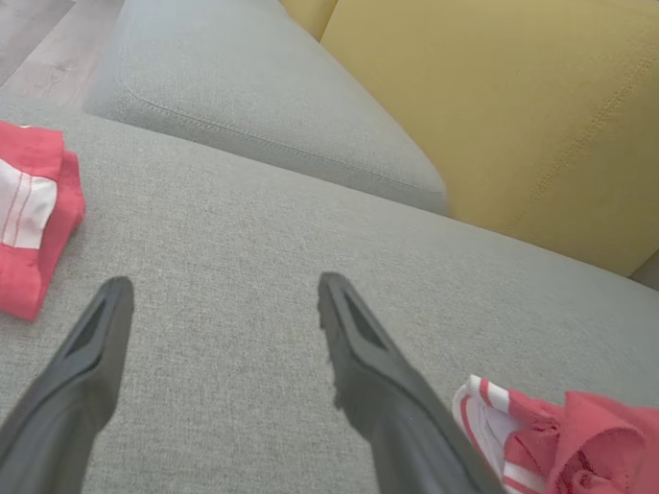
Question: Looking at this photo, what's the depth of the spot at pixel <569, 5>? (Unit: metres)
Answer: 0.788 m.

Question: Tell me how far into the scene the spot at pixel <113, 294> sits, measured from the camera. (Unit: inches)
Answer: 3.5 in.

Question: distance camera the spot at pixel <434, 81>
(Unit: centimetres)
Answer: 99.8 cm.

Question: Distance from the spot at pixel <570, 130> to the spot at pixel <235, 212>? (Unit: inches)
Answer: 22.2 in.

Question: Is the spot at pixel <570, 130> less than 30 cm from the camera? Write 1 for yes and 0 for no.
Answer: 0

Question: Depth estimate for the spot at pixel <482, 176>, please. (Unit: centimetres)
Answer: 82.1 cm.

